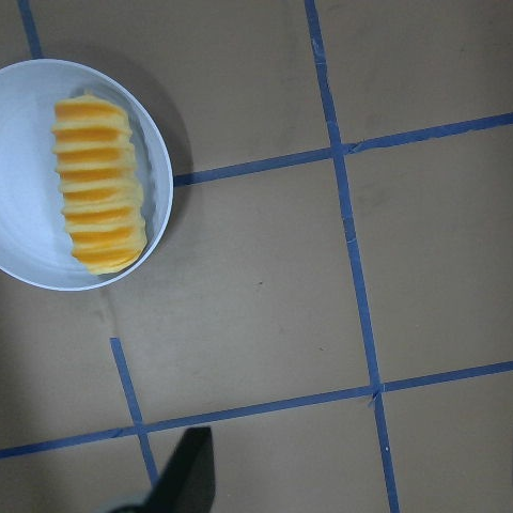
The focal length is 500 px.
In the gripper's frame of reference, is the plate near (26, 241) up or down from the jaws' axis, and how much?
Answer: up 38 millimetres
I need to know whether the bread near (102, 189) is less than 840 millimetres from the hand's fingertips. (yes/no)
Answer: yes
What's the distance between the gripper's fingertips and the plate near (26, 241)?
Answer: 424 millimetres
